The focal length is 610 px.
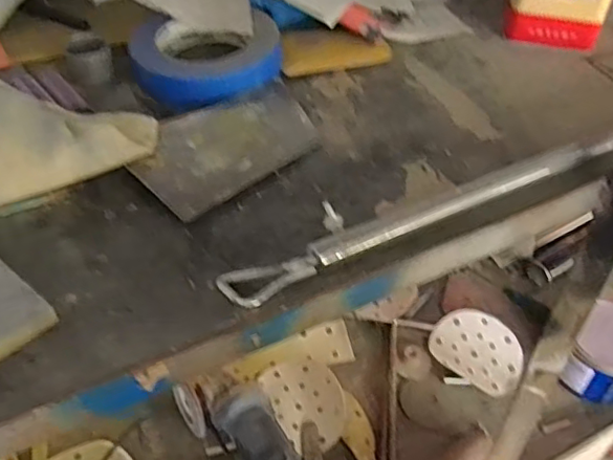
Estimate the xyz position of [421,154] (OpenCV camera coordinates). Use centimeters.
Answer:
(8.3, -5.4, 43.6)

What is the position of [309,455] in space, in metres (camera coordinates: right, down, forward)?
(0.005, 0.313, 0.852)

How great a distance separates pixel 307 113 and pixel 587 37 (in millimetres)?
276

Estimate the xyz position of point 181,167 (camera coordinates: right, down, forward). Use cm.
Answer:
(-8.2, -4.2, 40.5)

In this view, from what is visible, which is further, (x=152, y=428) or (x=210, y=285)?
(x=152, y=428)

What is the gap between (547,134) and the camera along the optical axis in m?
0.460

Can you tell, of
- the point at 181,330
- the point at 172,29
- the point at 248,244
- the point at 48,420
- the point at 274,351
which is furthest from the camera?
the point at 274,351

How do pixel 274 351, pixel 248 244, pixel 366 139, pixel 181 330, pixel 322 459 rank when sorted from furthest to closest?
pixel 274 351 → pixel 322 459 → pixel 366 139 → pixel 248 244 → pixel 181 330

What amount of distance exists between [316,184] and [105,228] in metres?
0.137

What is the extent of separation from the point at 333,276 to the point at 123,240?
129 millimetres

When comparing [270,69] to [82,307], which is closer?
[82,307]

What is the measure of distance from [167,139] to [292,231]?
116mm

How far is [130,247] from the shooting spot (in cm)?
36.5

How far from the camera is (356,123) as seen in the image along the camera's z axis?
461mm

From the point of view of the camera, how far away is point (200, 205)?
1.261ft

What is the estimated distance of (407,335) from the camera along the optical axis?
981 millimetres

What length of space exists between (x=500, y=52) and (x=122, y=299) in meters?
0.395

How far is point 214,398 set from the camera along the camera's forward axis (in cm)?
84.2

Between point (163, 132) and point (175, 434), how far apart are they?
0.578 meters

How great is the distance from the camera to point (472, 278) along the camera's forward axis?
1063mm

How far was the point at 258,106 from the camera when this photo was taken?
454 millimetres

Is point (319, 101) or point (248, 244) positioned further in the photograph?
point (319, 101)

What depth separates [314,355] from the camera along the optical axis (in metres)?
0.968
